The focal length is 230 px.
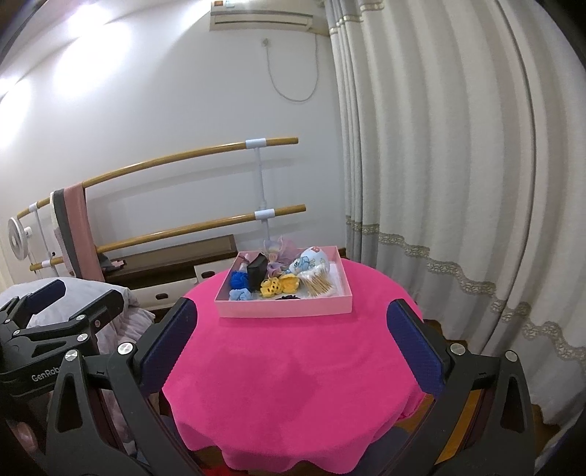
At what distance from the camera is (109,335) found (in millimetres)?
469

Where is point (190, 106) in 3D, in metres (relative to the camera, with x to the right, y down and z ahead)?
(-0.739, -0.964, 1.364)

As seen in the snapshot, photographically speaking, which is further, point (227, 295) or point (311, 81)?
point (311, 81)

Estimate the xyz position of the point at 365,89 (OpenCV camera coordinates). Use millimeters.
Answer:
(520, -1009, 1263)

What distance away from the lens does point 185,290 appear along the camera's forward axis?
1.452 metres

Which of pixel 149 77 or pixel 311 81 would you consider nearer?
pixel 149 77

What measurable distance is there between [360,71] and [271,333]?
1.628m

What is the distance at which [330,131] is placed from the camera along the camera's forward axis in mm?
1815

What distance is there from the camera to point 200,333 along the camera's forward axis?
0.407m

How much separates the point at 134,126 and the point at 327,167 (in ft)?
5.484

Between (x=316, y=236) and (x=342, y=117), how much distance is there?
111.3 centimetres

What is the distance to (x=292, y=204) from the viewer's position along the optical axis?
194.6cm

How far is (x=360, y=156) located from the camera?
5.048ft

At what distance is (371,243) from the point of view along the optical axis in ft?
5.615

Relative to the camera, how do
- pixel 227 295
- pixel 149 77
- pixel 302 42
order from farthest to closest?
pixel 302 42 → pixel 149 77 → pixel 227 295

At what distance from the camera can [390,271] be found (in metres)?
1.562

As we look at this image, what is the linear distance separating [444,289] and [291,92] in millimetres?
1800
